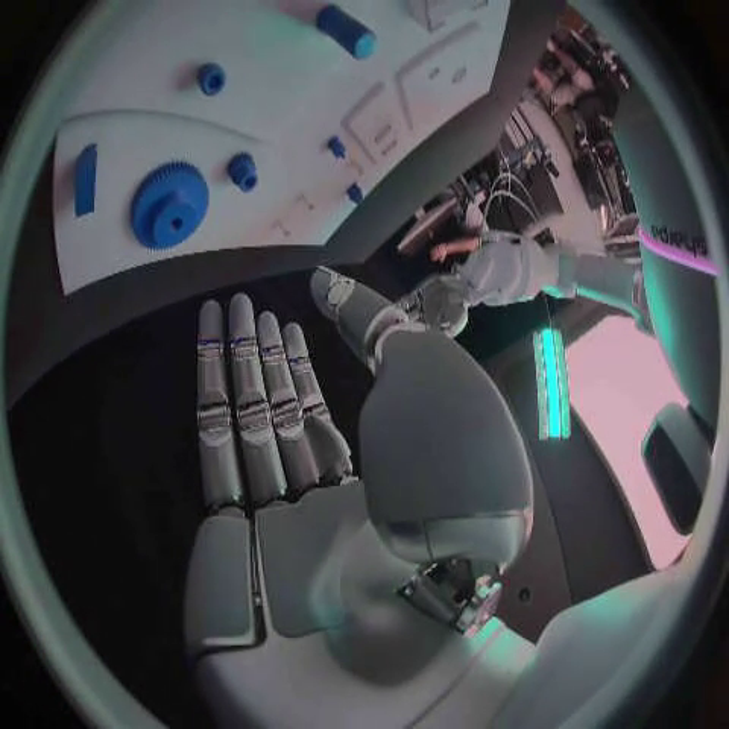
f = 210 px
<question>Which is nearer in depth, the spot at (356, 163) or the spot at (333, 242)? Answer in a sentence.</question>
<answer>The spot at (356, 163) is closest.</answer>
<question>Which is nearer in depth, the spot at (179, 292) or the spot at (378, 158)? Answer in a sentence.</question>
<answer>The spot at (179, 292) is closest.</answer>
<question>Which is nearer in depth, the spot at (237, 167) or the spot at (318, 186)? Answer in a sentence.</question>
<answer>The spot at (237, 167) is closest.</answer>
